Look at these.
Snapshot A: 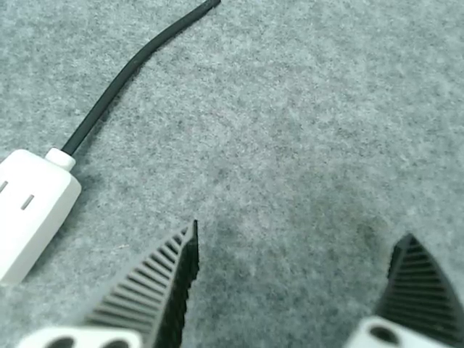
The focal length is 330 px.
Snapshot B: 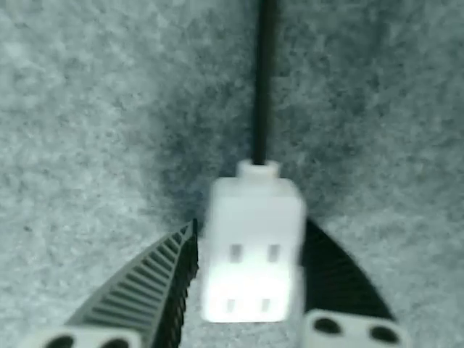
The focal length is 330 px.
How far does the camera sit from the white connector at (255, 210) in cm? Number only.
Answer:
9.8
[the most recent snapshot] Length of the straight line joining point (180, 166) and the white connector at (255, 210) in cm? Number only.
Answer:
3.0
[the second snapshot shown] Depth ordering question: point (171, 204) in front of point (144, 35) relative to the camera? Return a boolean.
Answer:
false
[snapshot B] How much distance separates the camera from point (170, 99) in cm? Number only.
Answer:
10.0
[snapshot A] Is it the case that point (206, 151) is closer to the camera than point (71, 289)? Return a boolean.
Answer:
false
